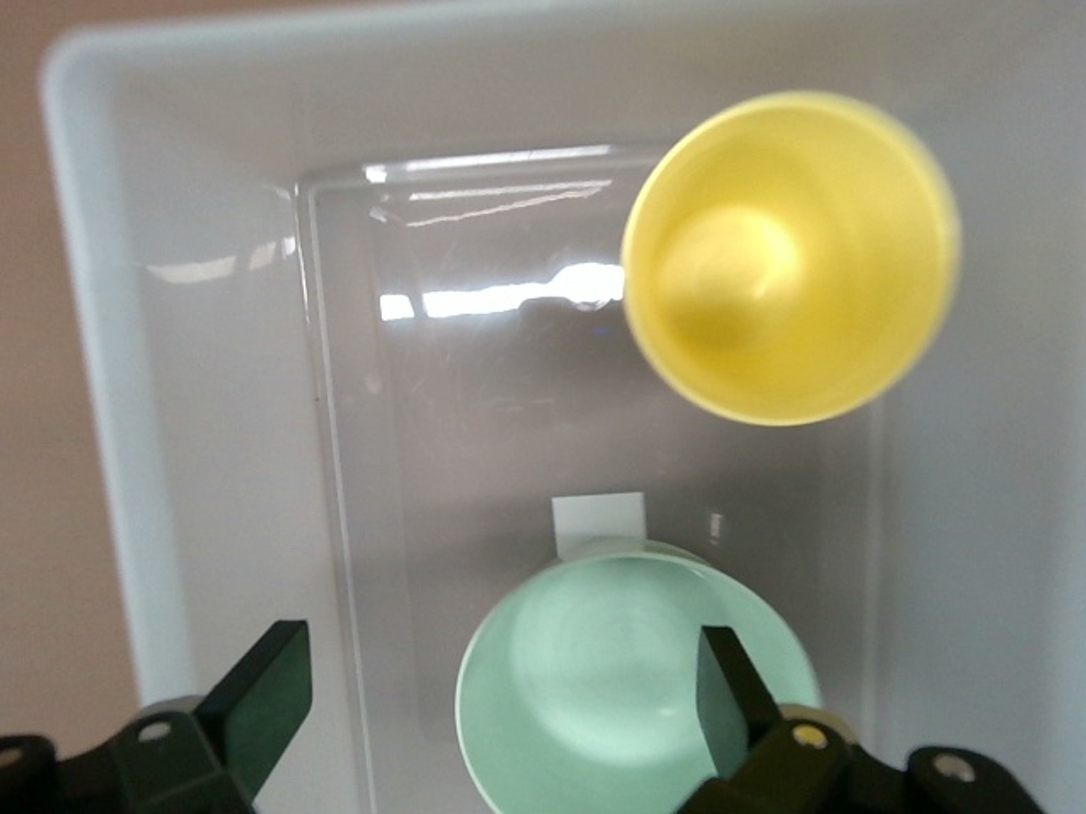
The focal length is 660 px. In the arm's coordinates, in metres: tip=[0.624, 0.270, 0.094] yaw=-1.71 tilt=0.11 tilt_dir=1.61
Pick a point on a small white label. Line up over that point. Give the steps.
Small white label: at (599, 518)
Spot straight below the gripper: (550, 543)
Gap right in the picture ≈ 0.020 m
Gap up in the picture ≈ 0.011 m
Picture right, in the arm's axes = (cos(yaw), sin(yaw)) = (cos(-1.71), sin(-1.71)) = (-0.139, -0.990)
Picture up, in the arm's axes = (-sin(yaw), cos(yaw)) = (0.990, -0.139)
Move = gap right × picture right + gap up × picture up = 0.020 × (-0.139, -0.990) + 0.011 × (0.990, -0.139) = (0.008, -0.021) m
Target = tip + move = (0.624, 0.270) + (0.008, -0.021) = (0.632, 0.249) m
Length of the move = √(0.008² + (-0.021)²) = 0.022 m
Lined up to begin with (within 0.02 m)? 0.022 ≥ 0.02, so no
